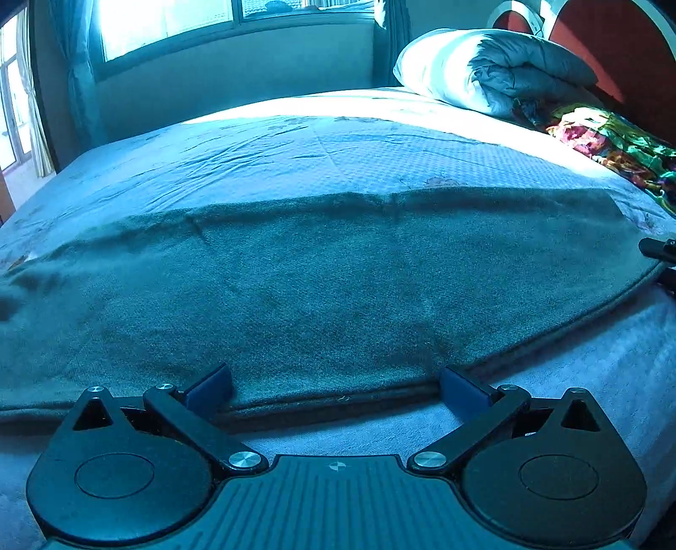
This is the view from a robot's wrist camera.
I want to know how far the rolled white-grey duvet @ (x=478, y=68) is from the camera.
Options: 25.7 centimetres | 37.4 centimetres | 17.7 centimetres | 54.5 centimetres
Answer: 54.5 centimetres
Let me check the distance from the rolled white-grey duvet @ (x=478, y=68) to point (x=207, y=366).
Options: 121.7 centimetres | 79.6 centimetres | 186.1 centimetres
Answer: 79.6 centimetres
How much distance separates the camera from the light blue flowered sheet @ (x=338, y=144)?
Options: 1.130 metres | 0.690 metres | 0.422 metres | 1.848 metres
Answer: 0.422 metres
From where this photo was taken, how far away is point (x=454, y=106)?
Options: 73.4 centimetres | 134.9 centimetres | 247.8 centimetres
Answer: 73.4 centimetres
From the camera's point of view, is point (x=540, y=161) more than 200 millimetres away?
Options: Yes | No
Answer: Yes
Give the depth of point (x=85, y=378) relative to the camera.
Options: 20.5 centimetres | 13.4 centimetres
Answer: 13.4 centimetres
